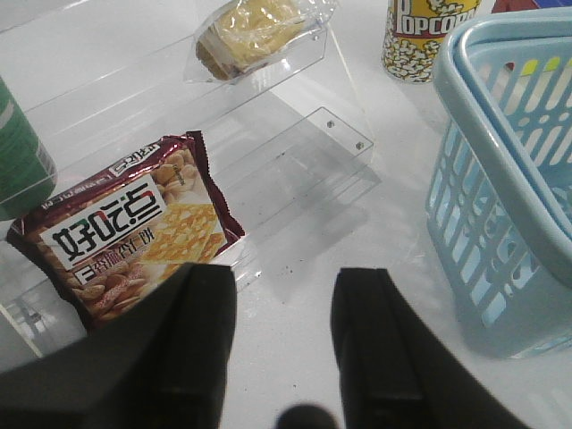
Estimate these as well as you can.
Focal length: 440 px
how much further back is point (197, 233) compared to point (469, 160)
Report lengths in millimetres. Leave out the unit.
54
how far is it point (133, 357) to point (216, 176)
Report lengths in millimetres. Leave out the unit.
409
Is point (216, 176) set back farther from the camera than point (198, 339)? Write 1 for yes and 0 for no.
1
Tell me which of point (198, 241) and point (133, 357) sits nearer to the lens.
point (133, 357)
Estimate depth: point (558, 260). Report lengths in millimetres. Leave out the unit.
212
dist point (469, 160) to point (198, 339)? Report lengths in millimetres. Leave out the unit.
272
